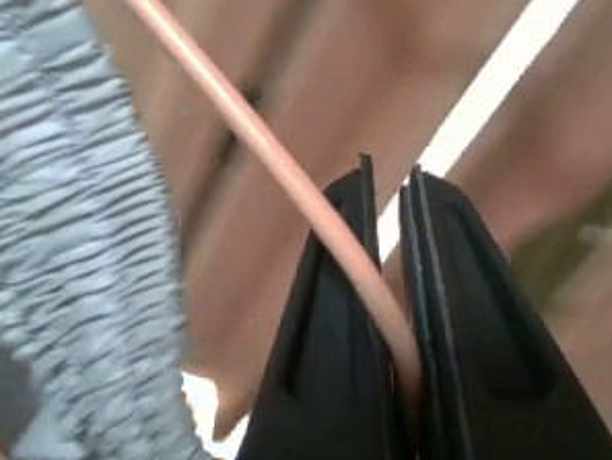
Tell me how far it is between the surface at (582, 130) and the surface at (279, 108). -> approx. 35.8 centimetres
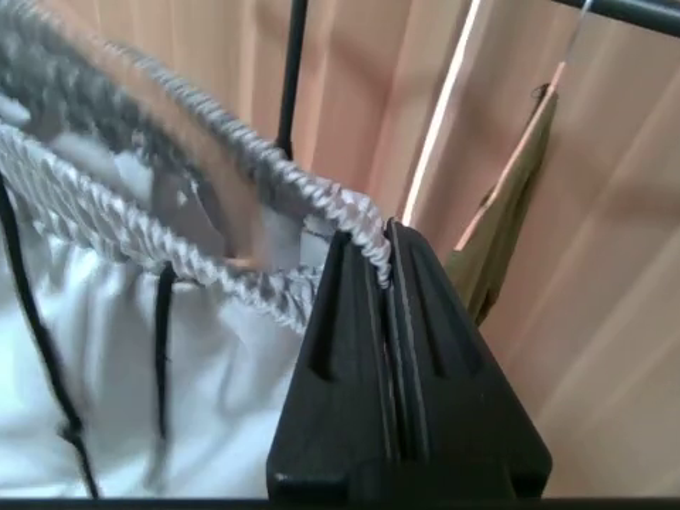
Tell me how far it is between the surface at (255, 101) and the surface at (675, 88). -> approx. 65.7 centimetres
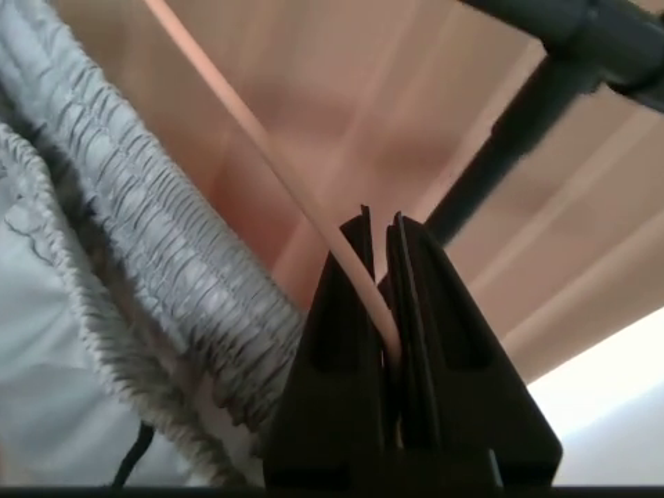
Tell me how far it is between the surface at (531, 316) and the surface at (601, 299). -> approx. 13.2 centimetres
